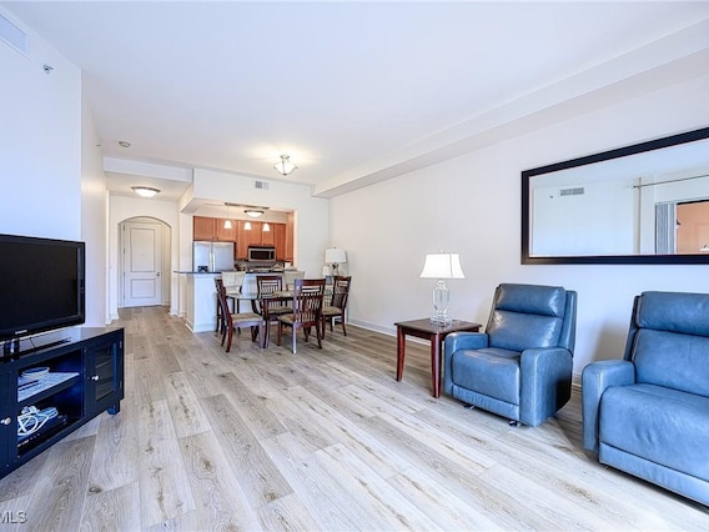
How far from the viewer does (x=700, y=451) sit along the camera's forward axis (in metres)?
1.59

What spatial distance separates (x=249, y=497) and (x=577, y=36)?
3.45 meters

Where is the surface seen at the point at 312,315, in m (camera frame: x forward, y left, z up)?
(4.49, 0.58, -0.67)

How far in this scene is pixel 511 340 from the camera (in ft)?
9.34

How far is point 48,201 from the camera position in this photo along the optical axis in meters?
2.31

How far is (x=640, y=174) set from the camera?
279 centimetres

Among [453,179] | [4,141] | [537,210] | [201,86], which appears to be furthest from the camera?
[453,179]

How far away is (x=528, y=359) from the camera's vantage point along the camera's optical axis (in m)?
2.30

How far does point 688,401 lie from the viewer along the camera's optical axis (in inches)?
71.9

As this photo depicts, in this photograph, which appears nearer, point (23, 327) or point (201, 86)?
point (23, 327)

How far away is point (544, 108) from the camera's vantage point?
9.73 ft

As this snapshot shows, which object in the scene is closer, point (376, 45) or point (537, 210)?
point (376, 45)

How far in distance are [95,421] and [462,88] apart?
3948mm

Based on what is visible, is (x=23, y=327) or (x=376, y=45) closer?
(x=23, y=327)

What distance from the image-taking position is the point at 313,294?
4424mm

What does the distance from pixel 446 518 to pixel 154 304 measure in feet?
29.8

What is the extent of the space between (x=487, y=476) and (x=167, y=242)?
29.5 ft

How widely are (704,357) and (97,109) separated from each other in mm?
5228

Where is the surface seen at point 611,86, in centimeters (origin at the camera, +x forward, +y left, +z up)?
(262, -194, 136)

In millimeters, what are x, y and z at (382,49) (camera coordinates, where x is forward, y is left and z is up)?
(2420, -198, 1576)

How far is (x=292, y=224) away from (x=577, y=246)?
4.98m

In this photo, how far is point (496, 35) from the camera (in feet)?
7.52

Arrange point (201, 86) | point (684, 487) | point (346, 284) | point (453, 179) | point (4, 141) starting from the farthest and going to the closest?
point (346, 284) → point (453, 179) → point (201, 86) → point (4, 141) → point (684, 487)
